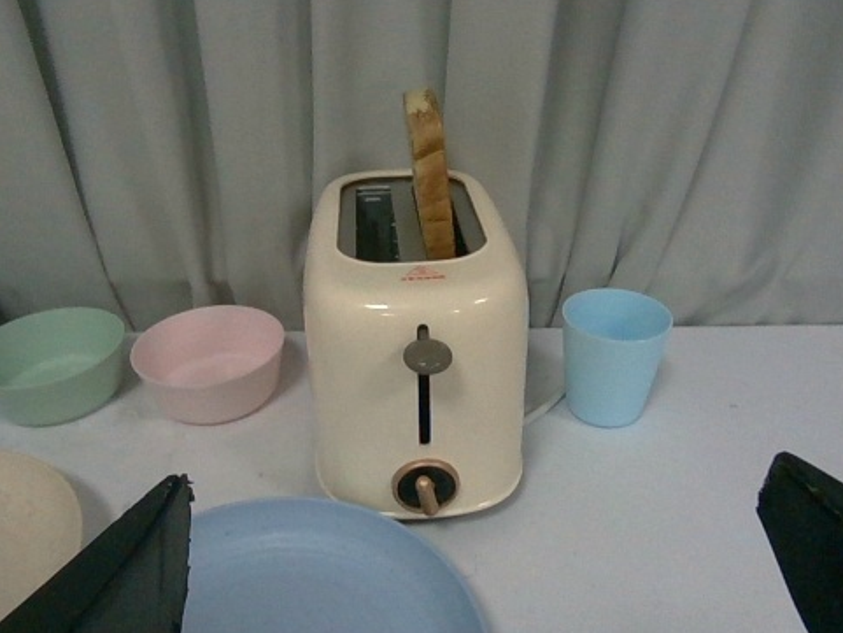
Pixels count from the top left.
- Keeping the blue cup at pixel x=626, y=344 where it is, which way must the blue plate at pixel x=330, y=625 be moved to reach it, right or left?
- Right.
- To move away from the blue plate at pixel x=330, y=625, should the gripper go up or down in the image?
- Up.
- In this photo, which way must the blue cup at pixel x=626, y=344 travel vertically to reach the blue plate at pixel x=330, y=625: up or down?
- Down.
